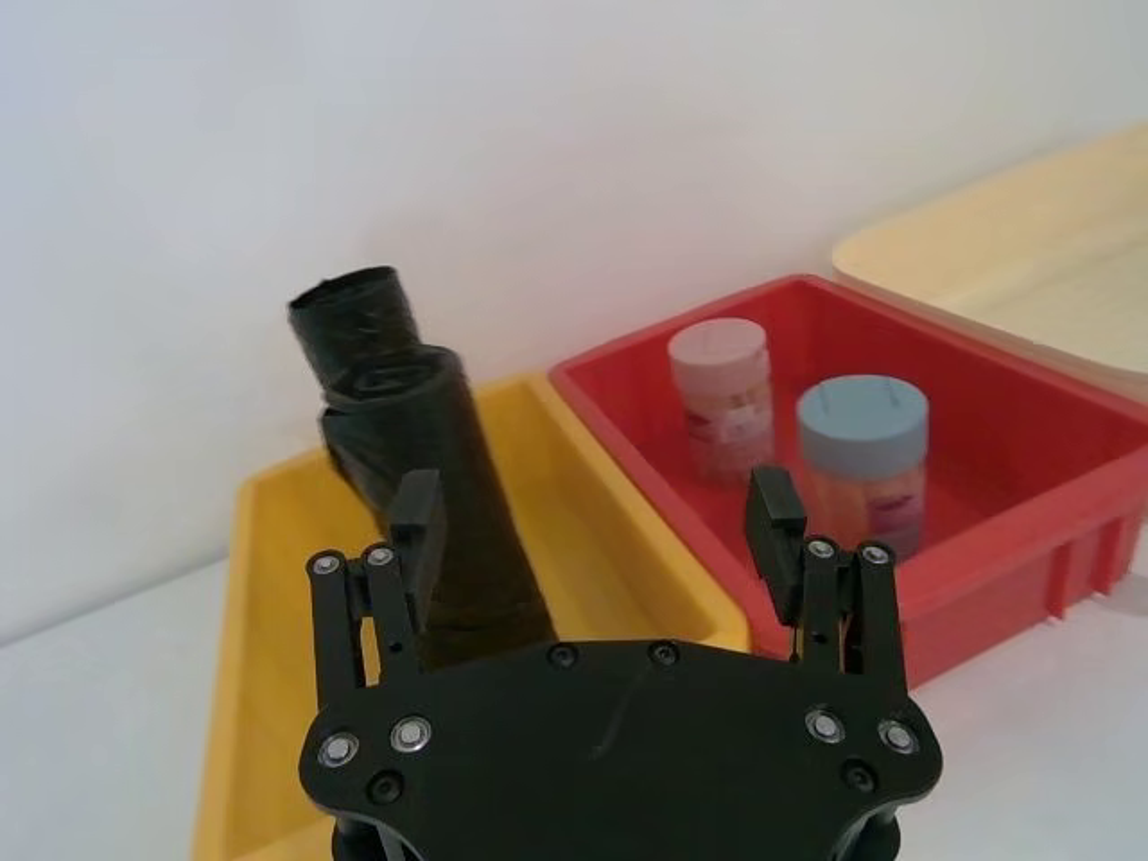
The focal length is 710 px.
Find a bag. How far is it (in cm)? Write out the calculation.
Location: (463, 539)
Edge pixels: (354, 490), (486, 444)
Size in pixels = √((486 − 354)² + (490 − 444)²) = 140 px
True size ≈ 4.7 cm
Depth = focal length × true size / size in pixels = 710 × 4.7 / 140 = 23.8 cm
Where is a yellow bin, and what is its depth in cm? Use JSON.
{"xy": [243, 628], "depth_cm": 29.7}
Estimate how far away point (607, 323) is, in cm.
46.8
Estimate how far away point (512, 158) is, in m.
0.41
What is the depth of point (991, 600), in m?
0.27
